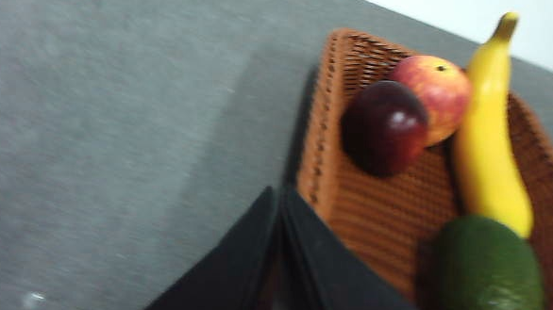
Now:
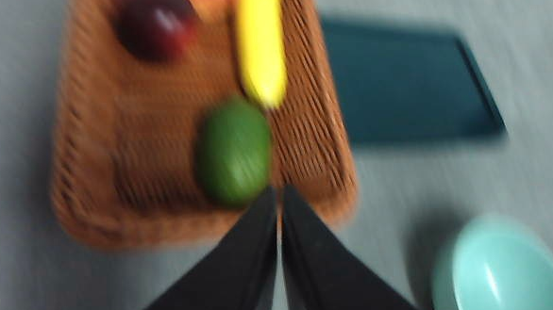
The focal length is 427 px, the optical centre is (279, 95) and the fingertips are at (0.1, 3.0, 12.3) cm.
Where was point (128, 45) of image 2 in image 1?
[351, 151]
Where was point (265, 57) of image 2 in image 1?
[505, 186]
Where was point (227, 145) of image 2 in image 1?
[476, 265]
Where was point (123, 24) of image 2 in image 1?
[348, 130]
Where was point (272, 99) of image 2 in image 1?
[520, 232]
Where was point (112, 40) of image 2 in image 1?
[338, 143]
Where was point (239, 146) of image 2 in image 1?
[499, 268]
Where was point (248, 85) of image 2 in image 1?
[485, 213]
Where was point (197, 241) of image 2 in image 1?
out of view
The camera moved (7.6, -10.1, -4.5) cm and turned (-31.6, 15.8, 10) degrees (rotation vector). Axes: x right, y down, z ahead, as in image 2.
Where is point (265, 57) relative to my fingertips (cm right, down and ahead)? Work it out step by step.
In image 1: (505, 186)
Lens distortion: small
Without the rotation = (505, 186) rotated by (31.6, -15.8, -10) degrees = (368, -84)
Disparity in y = -84 - 57 = -141 px
Pixels from centre = -84 - 95 = -179 px
Depth = (focal length * move down - pixels from centre * move ahead) / disparity = (427 * (-10.1) - (-179) * (-4.5)) / (-141) = (-4312.7 - 805.5) / (-141) = -5118.2 / (-141) = 36.3 cm
Right of the camera = (x - centre x) * depth / focal length = (265 - 279) * 36.3 / 427 = -1.2 cm
Down from the camera = (y - centre y) * depth / focal length = (57 - 95) * 36.3 / 427 = -3.2 cm
From the fingertips = (right, down, depth) - fingertips = (-1.2, -3.2, 36.3) - (0.1, 3.0, 12.3) = (-1.3, -6.2, 24.0) cm
Would closing now pinch that exact spot? no
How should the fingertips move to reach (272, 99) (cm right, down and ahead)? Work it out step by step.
In image 1: (520, 232)
Lens distortion: small
Without the rotation = (520, 232) rotated by (31.6, -15.8, -10) degrees = (379, -42)
Disparity in y = -42 - 99 = -141 px
Pixels from centre = -42 - 95 = -137 px
Depth = (focal length * move down - pixels from centre * move ahead) / disparity = (427 * (-10.1) - (-137) * (-4.5)) / (-141) = (-4312.7 - 616.5) / (-141) = -4929.2 / (-141) = 35.0 cm
Right of the camera = (x - centre x) * depth / focal length = (272 - 279) * 35.0 / 427 = -0.6 cm
Down from the camera = (y - centre y) * depth / focal length = (99 - 95) * 35.0 / 427 = 0.3 cm
From the fingertips = (right, down, depth) - fingertips = (-0.6, 0.3, 35.0) - (0.1, 3.0, 12.3) = (-0.7, -2.7, 22.7) cm
Would closing now pinch that exact spot? no
